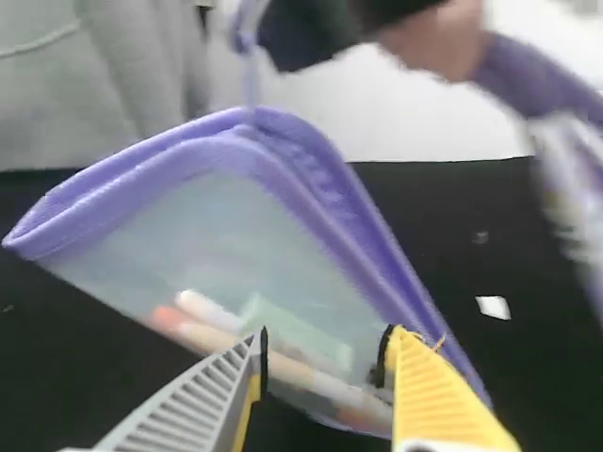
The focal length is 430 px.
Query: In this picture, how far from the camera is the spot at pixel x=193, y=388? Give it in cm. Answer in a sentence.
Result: The spot at pixel x=193, y=388 appears at a camera distance of 10.1 centimeters.
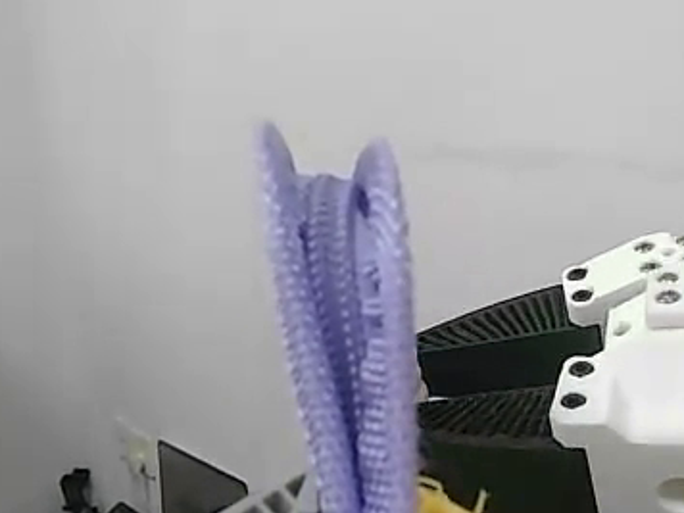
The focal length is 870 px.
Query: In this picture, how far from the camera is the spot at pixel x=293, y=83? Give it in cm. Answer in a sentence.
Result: The spot at pixel x=293, y=83 appears at a camera distance of 116.8 centimeters.
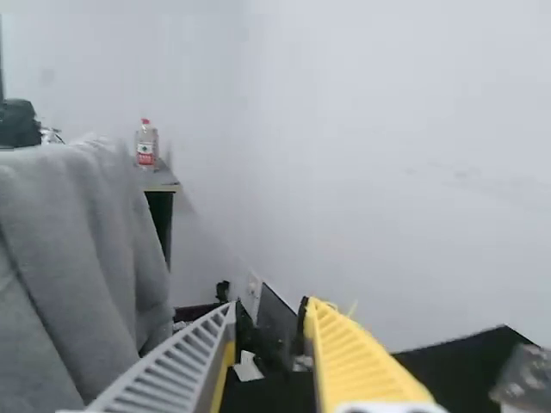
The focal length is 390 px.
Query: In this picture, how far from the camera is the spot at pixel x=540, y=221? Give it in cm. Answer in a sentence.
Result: The spot at pixel x=540, y=221 appears at a camera distance of 63.6 centimeters.
